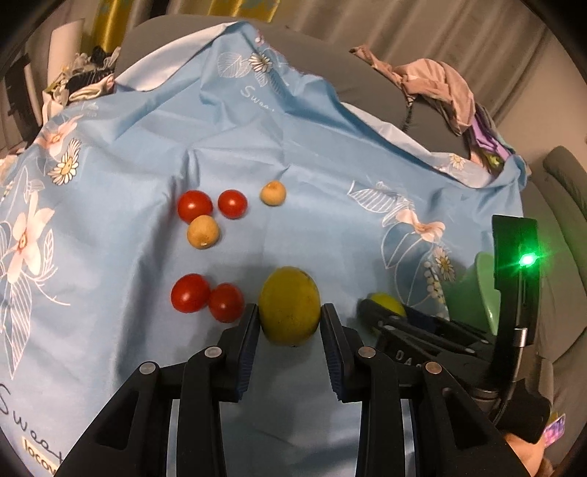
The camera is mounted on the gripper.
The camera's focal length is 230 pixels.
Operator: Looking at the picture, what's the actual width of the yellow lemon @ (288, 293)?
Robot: 3.2 cm, roughly.
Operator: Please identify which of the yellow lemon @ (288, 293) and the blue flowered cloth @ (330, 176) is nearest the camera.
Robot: That's the yellow lemon.
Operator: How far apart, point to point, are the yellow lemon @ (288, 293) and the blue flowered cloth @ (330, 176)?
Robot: Around 19.1 cm, point to point.
